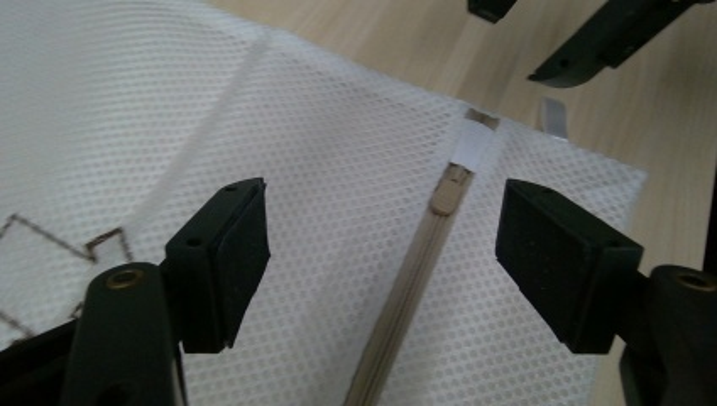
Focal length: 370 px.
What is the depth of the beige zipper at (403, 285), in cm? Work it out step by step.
True span: about 1.2 cm
Endpoints: (394, 281), (421, 293)
Span in the image = sqrt((421 - 394)^2 + (293 - 281)^2) = 30 px
Distance from the camera = focal length * true span / span in the image = 370 * 1.2 / 30 = 14.8 cm
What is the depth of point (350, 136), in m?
0.172
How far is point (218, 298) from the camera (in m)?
0.073
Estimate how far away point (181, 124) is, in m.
0.166
